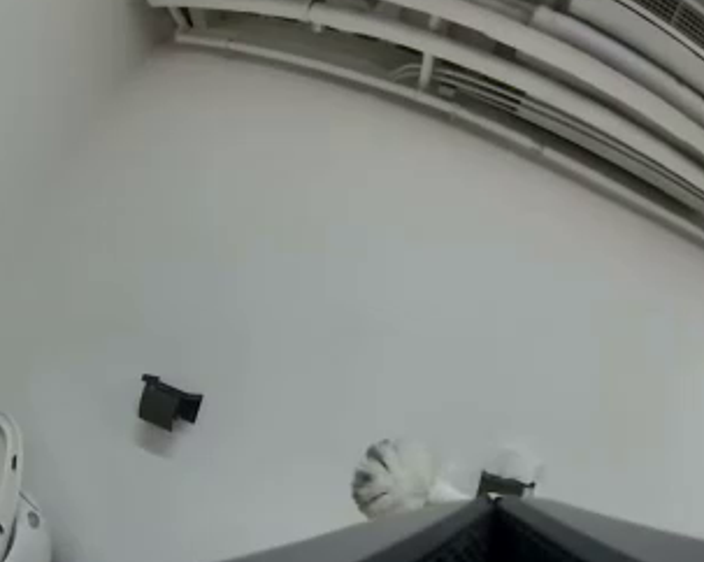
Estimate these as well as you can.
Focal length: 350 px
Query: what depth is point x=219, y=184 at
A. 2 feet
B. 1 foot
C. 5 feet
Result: C. 5 feet
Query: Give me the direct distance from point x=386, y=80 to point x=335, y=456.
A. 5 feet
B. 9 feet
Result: A. 5 feet
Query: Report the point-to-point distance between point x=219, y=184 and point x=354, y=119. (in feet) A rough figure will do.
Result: 2 feet
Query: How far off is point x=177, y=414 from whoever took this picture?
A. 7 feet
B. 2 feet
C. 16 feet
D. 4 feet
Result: D. 4 feet
